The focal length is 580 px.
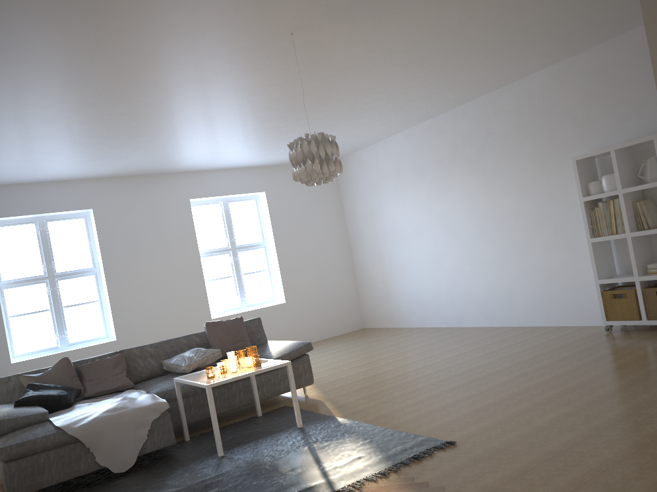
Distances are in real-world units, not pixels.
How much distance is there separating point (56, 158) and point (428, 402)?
457 cm

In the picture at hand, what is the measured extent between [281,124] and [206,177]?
223 cm

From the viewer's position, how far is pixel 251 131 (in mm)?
6613

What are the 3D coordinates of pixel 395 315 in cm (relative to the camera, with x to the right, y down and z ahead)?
(102, 106, 890)

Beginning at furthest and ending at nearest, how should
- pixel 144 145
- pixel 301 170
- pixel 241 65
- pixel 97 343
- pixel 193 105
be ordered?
pixel 97 343
pixel 144 145
pixel 193 105
pixel 241 65
pixel 301 170

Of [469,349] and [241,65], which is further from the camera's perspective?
[469,349]

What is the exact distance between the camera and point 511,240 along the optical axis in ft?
22.7

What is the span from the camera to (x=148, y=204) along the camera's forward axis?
25.9ft

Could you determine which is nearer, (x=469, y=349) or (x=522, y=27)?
(x=522, y=27)

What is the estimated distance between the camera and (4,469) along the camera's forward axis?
3605 millimetres

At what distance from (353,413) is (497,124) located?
13.2ft

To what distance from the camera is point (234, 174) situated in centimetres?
864

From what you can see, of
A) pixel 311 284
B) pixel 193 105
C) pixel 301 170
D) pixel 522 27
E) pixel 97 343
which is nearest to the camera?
pixel 301 170

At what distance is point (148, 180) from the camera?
794 centimetres

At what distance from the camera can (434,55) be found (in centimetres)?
514

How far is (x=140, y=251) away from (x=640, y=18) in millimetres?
6186

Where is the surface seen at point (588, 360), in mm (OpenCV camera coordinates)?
(2128, 939, 4772)

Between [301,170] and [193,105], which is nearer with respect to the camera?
[301,170]

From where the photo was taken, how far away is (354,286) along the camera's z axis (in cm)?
957

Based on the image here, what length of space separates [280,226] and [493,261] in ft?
10.9

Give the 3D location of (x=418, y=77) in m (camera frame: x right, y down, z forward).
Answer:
(0.87, -1.64, 5.71)

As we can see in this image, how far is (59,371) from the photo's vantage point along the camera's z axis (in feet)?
16.0

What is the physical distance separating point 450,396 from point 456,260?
3.48m
